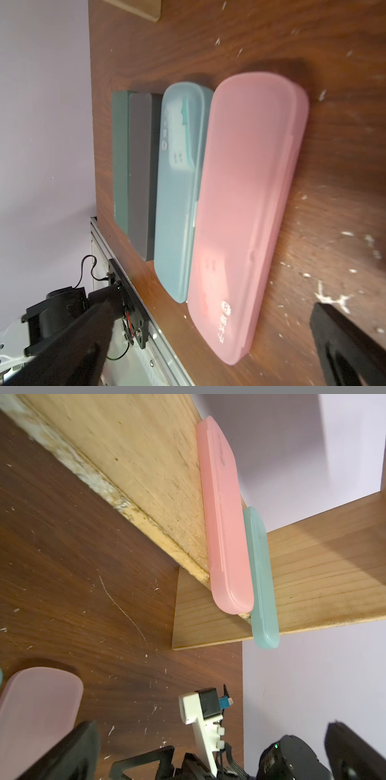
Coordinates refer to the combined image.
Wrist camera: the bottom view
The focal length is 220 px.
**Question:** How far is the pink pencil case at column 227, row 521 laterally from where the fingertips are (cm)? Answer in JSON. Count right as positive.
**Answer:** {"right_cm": 0.9}

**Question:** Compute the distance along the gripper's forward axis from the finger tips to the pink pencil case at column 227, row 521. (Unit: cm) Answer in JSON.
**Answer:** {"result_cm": 18.2}

